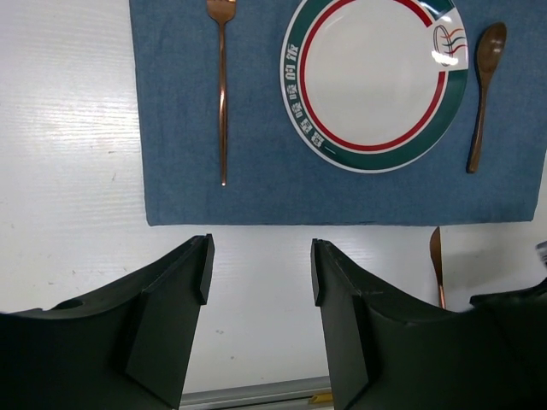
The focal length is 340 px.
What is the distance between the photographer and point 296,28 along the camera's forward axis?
315 mm

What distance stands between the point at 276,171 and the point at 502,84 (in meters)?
0.28

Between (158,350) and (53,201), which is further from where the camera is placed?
(53,201)

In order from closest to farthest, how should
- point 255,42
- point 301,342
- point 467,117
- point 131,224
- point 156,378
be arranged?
point 156,378
point 255,42
point 131,224
point 467,117
point 301,342

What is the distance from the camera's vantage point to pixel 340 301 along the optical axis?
9.3 cm

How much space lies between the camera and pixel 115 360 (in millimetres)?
67

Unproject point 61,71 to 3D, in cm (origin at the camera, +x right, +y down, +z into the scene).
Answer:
(-19.3, -12.5, 30.3)

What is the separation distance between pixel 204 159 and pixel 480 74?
12.42 inches

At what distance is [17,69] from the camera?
0.30 m

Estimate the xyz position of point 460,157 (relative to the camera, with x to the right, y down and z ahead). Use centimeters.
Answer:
(22.0, -6.0, 39.2)

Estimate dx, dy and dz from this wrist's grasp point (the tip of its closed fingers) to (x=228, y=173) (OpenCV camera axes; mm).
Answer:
(-40, -52, 199)

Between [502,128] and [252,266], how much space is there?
33.5cm

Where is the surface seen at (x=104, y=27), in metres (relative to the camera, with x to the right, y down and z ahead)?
(-0.152, -0.163, 0.300)

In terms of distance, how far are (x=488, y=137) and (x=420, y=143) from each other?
0.10 m

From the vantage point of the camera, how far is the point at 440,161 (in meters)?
0.39

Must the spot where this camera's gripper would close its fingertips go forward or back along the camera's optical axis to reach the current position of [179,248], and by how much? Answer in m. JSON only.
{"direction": "back", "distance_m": 0.019}

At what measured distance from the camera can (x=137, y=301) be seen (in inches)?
3.14

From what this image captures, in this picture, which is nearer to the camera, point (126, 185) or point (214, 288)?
point (126, 185)

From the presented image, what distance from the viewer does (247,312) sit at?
1.307 feet

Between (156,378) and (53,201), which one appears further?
(53,201)

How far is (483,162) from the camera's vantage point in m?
0.40

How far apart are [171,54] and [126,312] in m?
0.30

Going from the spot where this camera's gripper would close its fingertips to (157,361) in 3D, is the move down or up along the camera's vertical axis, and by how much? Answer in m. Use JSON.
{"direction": "down", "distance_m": 0.025}

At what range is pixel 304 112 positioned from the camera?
0.34m

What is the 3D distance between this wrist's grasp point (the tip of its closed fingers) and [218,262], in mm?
238

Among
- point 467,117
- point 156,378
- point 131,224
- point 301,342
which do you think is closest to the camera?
point 156,378

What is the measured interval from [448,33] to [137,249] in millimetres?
395
